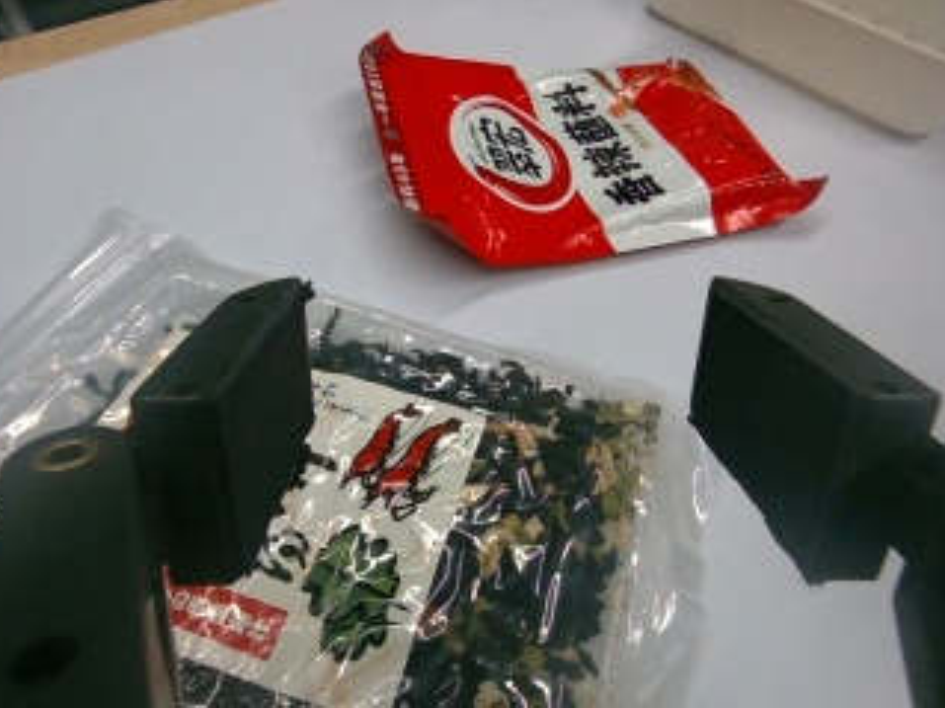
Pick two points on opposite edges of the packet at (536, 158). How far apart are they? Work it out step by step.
Actual span ≈ 22.3 cm
Endpoints: (381, 143), (823, 187)
Apparent span = √((823 - 381)² + (187 - 143)²) = 444 px
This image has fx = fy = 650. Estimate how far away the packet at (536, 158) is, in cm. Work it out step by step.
Depth = focal length · actual span / apparent span = 650 · 22.3 / 444 = 32.6 cm
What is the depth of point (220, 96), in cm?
35.7
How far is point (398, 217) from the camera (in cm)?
31.1
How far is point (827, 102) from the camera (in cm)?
41.1
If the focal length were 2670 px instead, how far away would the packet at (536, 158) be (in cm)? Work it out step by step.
Depth = focal length · actual span / apparent span = 2670 · 22.3 / 444 = 134.1 cm
